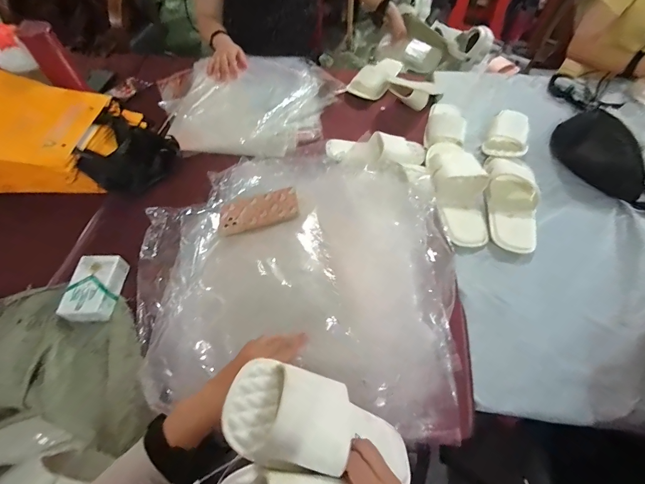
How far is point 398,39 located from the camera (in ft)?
3.968

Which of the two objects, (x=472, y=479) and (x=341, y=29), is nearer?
(x=472, y=479)

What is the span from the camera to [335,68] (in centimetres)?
111.2

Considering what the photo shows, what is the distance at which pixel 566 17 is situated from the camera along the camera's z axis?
1169 millimetres

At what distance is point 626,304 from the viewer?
1.752ft

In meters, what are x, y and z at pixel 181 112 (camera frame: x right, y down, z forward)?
(-0.354, -0.325, 0.830)

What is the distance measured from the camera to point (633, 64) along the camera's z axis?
83.5 centimetres

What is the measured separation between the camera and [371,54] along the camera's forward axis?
1.234m

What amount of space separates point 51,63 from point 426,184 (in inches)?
31.60

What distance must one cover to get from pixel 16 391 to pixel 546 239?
93.3 centimetres

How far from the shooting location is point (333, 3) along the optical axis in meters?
2.245

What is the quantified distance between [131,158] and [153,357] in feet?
1.437

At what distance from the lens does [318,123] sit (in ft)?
2.692

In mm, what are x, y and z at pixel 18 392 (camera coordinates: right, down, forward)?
(-451, 224, 490)

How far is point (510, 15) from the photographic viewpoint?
2053 mm

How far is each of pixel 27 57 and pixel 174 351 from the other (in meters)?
0.725

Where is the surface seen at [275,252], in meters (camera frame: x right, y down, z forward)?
(-0.083, 0.019, 0.572)

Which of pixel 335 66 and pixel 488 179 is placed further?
pixel 335 66

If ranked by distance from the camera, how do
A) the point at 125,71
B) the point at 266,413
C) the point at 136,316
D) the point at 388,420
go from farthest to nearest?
the point at 125,71 → the point at 136,316 → the point at 388,420 → the point at 266,413

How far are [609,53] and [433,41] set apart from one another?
522 millimetres

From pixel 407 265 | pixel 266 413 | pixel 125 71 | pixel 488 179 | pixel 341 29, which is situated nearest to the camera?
pixel 266 413

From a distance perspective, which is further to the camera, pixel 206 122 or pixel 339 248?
pixel 206 122

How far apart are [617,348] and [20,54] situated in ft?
4.130
